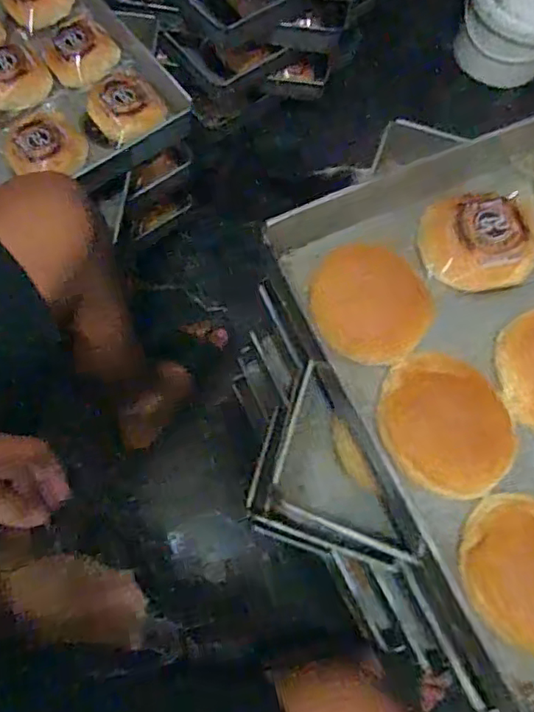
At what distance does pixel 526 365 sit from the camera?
51.7 centimetres

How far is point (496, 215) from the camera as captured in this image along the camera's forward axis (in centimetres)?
52.5

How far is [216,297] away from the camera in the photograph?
3.307 ft

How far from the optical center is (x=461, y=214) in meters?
0.526

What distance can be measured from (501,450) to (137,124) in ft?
1.855

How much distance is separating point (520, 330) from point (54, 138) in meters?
0.574

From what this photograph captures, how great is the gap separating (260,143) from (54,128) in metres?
0.529

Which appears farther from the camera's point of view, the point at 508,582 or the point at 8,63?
the point at 8,63

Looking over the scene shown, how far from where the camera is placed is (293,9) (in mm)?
905

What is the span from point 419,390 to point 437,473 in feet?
0.212

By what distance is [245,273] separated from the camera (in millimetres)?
996

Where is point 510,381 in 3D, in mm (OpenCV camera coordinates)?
(201, 14, 522)

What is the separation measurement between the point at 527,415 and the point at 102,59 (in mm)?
675

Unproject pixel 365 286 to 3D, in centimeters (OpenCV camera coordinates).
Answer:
(8.2, -6.5, 50.4)

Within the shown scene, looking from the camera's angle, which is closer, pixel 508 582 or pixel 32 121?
pixel 508 582

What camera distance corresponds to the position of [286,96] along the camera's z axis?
1089mm

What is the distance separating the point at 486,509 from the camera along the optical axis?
0.486m

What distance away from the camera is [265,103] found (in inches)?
43.74

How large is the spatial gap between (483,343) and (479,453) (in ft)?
0.329

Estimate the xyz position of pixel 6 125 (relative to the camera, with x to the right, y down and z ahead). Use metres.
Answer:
(-0.356, -0.319, 0.732)
